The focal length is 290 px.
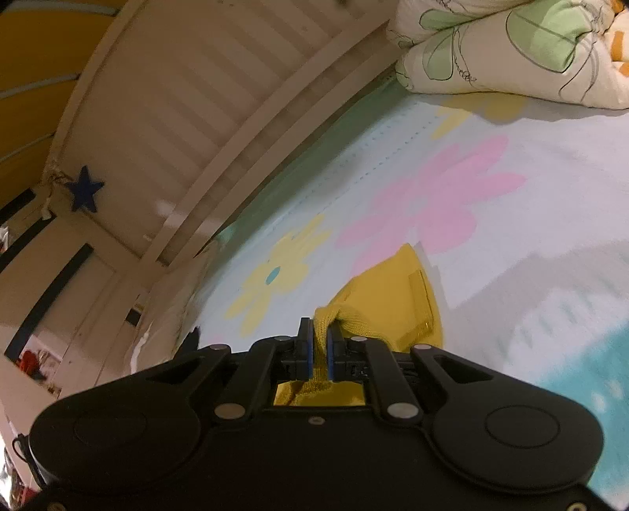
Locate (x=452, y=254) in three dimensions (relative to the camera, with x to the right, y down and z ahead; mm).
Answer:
(138, -6, 279)

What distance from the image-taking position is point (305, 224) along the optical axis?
642 millimetres

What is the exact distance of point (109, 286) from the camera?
3.593 feet

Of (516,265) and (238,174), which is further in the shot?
(238,174)

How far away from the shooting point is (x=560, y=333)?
0.487ft

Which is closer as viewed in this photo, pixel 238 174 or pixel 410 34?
pixel 410 34

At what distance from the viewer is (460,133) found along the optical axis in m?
0.387

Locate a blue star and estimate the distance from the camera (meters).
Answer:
(85, 189), 1.041 meters

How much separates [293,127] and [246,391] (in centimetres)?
104.9

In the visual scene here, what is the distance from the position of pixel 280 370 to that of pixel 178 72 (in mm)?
1174

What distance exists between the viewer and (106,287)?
107.9 cm

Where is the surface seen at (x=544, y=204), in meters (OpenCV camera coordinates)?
(0.214, -0.053, 0.213)

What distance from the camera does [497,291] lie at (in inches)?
8.40

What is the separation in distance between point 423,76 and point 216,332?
0.738m

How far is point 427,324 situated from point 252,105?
3.288 ft

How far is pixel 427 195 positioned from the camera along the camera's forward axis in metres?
0.370

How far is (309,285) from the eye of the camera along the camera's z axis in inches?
18.48

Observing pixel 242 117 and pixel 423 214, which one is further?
pixel 242 117
